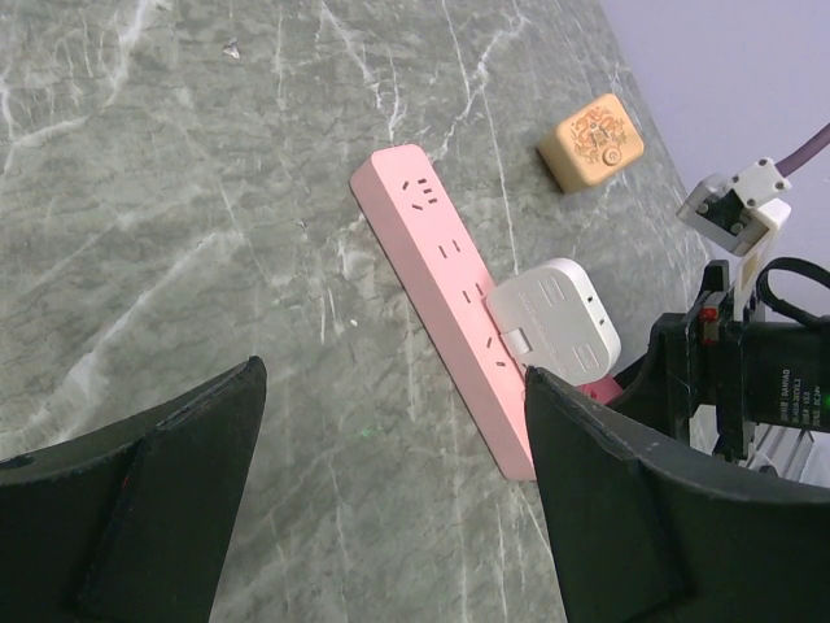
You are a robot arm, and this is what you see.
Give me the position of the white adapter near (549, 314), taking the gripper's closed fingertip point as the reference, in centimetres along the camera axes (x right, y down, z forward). (7.5, -1.8, 11.0)
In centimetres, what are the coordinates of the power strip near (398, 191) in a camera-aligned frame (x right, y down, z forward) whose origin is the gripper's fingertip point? (-0.2, -8.4, 12.5)
